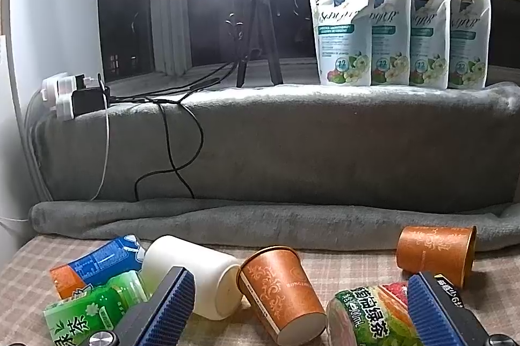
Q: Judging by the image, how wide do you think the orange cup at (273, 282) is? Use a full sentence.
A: The orange cup at (273, 282) is approximately 5.6cm in width.
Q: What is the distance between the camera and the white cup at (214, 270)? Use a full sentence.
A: From the lens, the white cup at (214, 270) is about 29.6cm away.
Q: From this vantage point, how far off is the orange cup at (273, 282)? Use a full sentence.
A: The depth of the orange cup at (273, 282) is 28.5cm.
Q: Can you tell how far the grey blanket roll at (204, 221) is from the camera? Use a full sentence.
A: The grey blanket roll at (204, 221) sits 43.2cm from the camera.
